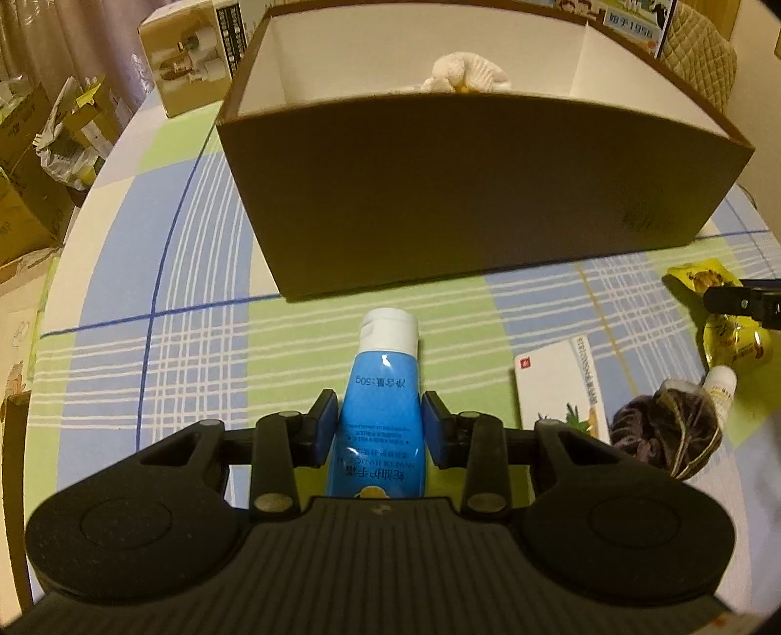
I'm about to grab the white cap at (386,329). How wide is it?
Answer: 2.7 centimeters
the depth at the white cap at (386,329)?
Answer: 16.0 centimeters
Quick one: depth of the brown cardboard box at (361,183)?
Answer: 14.6 centimeters
